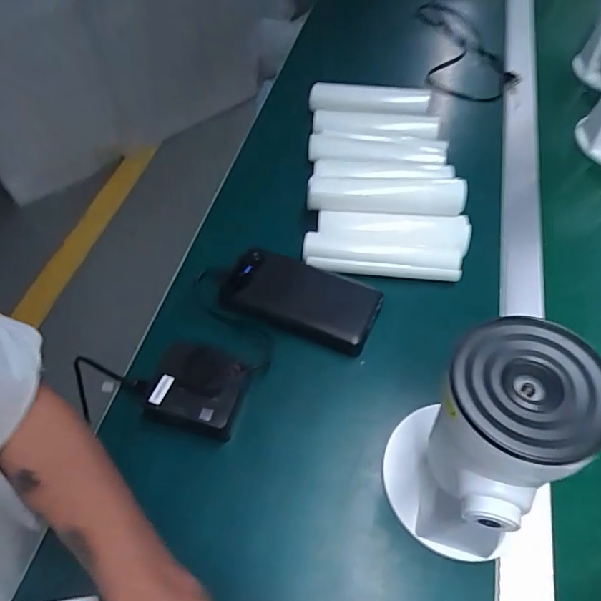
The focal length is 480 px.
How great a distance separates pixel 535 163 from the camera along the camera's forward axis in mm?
711

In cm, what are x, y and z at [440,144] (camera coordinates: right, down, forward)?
(17.4, -19.5, 59.5)

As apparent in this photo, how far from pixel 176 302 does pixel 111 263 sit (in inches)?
30.76

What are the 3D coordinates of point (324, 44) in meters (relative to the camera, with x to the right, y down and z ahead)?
(0.060, -0.643, 1.197)

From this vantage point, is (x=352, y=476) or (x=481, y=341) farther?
(x=352, y=476)

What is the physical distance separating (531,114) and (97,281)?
1005mm

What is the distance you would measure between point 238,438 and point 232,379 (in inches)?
2.12

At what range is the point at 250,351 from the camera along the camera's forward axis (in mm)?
461

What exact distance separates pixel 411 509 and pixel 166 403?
0.22m

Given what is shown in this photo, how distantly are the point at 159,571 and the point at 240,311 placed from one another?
0.816 feet

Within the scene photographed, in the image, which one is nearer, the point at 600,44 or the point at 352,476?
the point at 352,476

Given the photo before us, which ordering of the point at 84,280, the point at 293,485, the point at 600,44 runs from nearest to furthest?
1. the point at 293,485
2. the point at 600,44
3. the point at 84,280

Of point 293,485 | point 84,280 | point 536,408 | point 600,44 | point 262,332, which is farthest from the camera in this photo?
point 84,280

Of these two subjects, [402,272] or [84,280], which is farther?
[84,280]

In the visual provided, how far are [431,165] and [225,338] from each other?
1.056 ft

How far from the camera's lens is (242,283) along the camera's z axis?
1.596 ft

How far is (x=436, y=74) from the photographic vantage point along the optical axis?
72.6cm

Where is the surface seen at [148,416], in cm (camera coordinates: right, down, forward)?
(-13.4, 10.2, 42.0)

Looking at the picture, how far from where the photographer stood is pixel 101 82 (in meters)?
1.74

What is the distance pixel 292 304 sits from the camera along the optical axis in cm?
47.6

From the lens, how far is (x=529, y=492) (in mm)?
282

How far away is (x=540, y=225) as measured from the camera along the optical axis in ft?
2.45

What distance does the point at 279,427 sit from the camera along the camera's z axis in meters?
0.42
